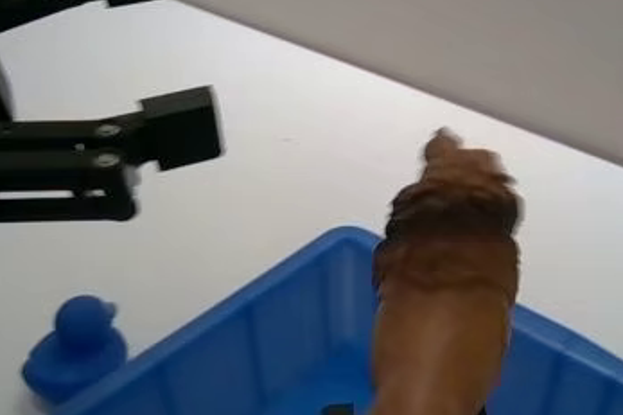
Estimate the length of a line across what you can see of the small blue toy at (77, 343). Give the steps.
Actual size ≈ 4.8 cm
Opposite edges: (23, 378), (111, 322)
Apparent size = sqrt((111 - 23)^2 + (378 - 322)^2) = 104 px
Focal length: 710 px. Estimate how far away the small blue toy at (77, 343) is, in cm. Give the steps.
Depth = focal length * actual size / apparent size = 710 * 4.8 / 104 = 32.8 cm
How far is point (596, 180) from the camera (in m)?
0.52
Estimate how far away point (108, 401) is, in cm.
26.4
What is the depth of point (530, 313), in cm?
30.4
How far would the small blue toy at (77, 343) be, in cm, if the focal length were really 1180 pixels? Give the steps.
Depth = focal length * actual size / apparent size = 1180 * 4.8 / 104 = 54.5 cm
